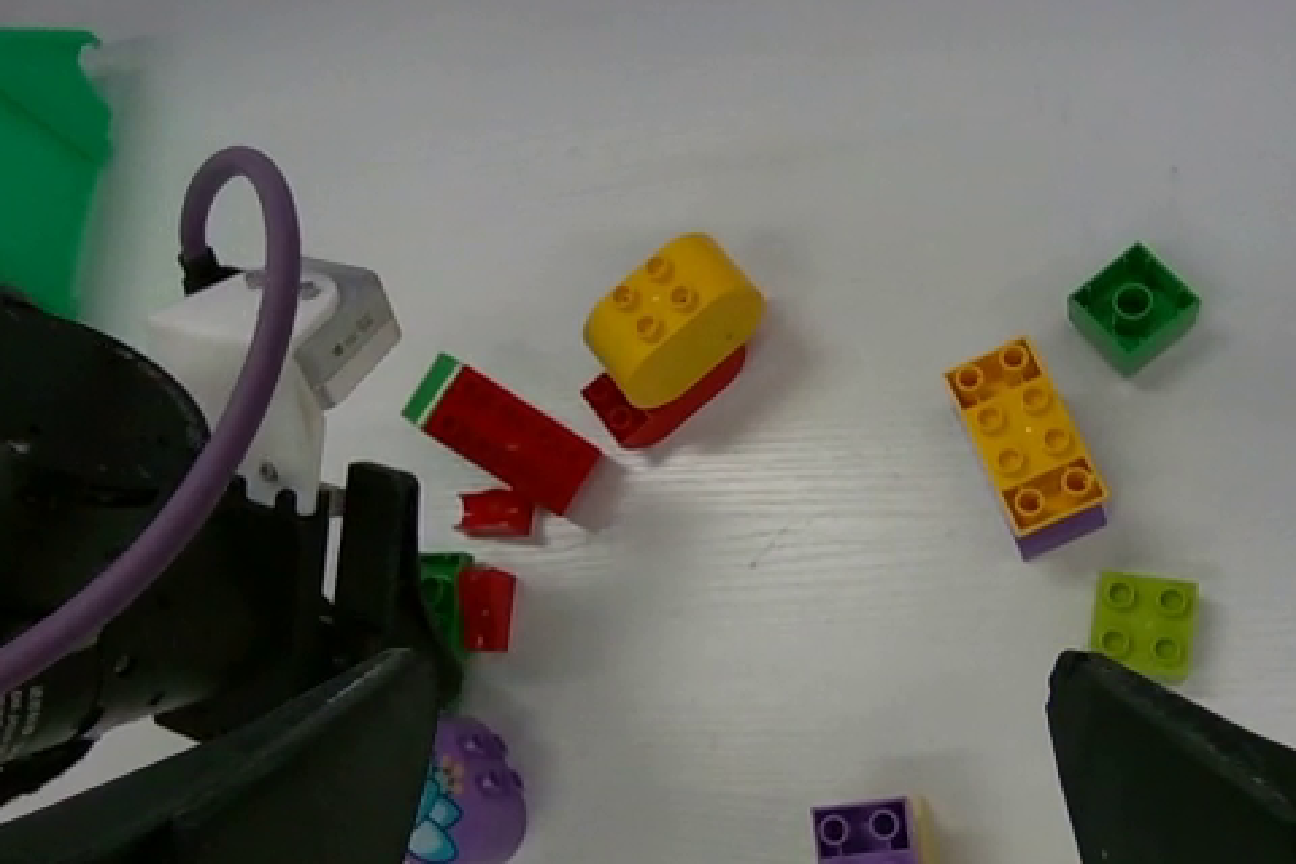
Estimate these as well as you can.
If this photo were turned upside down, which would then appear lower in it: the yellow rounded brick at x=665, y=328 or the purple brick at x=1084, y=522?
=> The yellow rounded brick
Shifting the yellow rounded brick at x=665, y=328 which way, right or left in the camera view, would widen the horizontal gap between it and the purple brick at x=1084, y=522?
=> Left
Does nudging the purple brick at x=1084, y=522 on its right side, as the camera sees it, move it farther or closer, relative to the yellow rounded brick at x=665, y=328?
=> Closer
